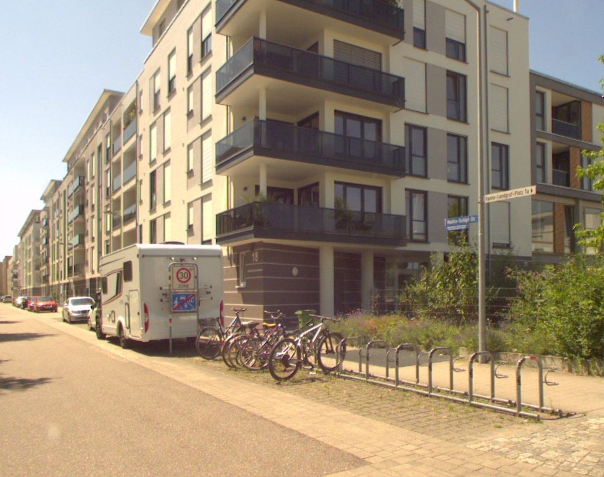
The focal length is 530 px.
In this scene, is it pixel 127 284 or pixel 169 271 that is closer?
pixel 169 271

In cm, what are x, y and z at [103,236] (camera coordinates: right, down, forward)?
(-1634, -9, 4361)

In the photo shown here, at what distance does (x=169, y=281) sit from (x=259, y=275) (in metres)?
6.70

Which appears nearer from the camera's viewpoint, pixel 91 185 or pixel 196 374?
pixel 196 374

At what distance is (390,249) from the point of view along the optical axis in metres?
23.8

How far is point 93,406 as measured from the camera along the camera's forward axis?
6.95 m

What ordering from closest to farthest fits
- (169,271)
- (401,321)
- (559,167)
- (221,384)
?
(221,384)
(169,271)
(401,321)
(559,167)

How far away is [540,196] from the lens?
29902 mm

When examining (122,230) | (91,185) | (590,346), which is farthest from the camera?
(91,185)

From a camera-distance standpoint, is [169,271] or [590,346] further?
[169,271]

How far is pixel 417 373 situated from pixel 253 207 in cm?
1444

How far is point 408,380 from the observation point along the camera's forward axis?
7.93m

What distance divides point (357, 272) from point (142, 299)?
44.2 ft

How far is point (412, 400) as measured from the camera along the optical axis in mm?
6673

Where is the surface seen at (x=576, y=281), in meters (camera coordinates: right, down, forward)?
(5.00, 0.80, 9.69)

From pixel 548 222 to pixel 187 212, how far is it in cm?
2214

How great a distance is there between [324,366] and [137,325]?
20.3ft

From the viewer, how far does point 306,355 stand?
30.9 feet

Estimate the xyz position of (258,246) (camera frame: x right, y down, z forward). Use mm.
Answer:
(-1589, 330, 19485)

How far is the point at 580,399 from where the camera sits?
651 cm

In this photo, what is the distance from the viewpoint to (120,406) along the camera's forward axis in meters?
6.93

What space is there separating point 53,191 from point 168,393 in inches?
3108

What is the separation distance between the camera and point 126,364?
1082 cm
